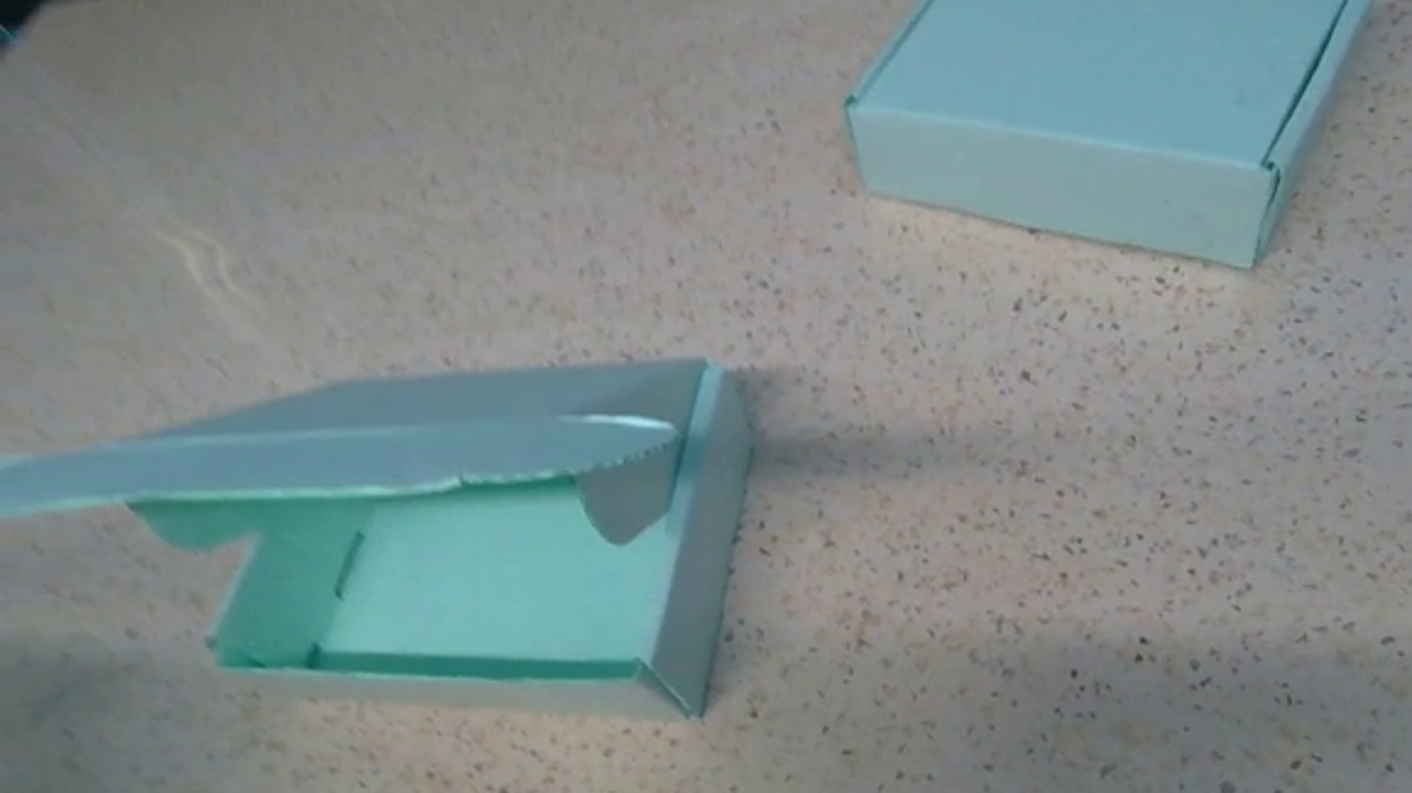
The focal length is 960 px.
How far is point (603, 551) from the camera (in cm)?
32.3
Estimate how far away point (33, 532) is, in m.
0.41
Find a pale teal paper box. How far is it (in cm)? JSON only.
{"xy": [1095, 94], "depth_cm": 31.7}
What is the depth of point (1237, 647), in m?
0.26
